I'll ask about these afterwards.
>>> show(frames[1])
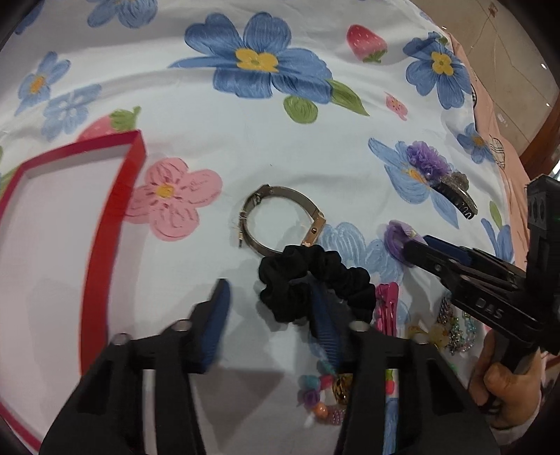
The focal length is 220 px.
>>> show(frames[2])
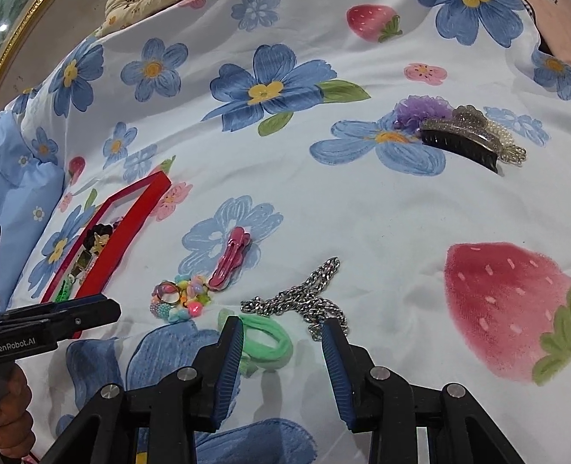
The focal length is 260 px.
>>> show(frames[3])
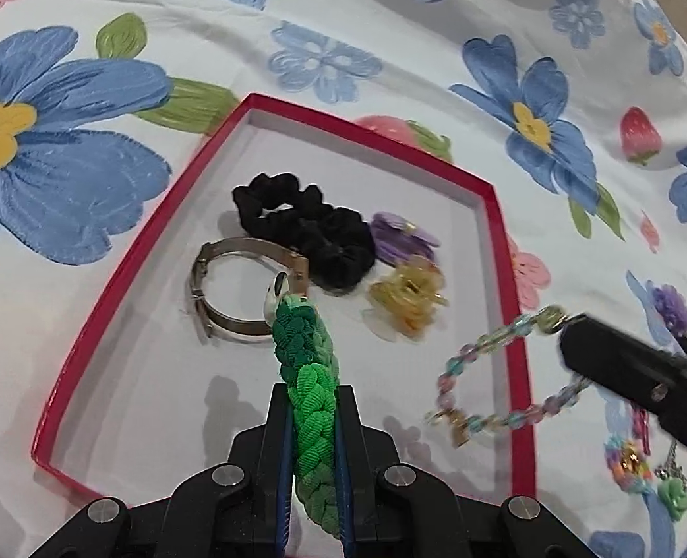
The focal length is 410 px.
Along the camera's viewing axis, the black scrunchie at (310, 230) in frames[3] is 225 millimeters out.
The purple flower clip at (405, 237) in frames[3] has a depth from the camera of 265 millimeters.
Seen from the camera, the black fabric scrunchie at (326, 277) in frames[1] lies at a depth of 127 millimeters.
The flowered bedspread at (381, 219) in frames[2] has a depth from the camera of 197 millimeters.
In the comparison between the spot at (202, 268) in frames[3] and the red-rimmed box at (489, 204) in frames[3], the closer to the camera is the spot at (202, 268) in frames[3].
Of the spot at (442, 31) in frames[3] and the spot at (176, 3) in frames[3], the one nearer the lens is the spot at (176, 3) in frames[3].
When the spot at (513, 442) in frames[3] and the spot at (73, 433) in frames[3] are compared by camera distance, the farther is the spot at (513, 442) in frames[3].
